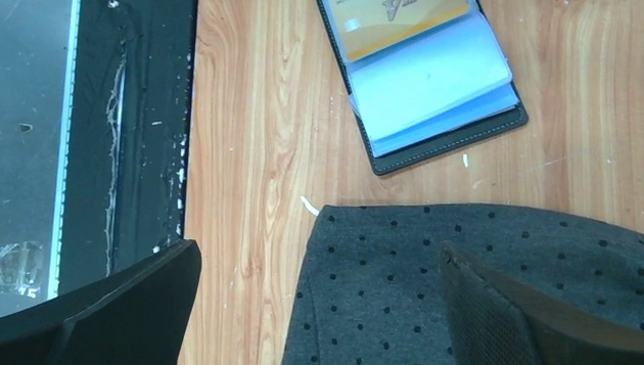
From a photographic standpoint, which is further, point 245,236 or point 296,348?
point 245,236

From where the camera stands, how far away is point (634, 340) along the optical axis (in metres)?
0.07

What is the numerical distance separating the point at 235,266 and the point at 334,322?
88 mm

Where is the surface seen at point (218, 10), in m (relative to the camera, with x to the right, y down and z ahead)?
(-0.084, -0.139, 0.362)

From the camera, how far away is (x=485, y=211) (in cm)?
27.5

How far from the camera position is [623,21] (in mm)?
268

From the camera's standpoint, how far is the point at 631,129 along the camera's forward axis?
0.26 metres

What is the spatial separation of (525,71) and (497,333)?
0.774 ft

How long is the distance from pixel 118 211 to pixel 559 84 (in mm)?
344

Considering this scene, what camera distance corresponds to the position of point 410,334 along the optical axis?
258 millimetres

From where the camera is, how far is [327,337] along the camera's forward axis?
29.0 centimetres

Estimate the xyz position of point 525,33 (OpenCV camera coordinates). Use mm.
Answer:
(133, -97, 285)

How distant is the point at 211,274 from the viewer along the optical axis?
33.6cm

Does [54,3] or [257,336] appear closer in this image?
[257,336]

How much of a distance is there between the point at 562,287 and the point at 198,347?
0.843ft

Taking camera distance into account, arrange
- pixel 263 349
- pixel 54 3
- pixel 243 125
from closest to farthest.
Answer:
pixel 263 349 < pixel 243 125 < pixel 54 3

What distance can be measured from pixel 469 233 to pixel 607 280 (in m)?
0.08

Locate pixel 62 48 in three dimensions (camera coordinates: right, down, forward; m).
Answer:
(-0.236, -0.122, 0.406)

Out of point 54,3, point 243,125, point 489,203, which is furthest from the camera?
point 54,3

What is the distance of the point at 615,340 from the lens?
6.5 centimetres

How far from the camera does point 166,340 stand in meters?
0.12

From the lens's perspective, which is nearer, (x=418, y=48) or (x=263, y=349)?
(x=418, y=48)

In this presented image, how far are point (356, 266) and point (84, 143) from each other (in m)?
0.26
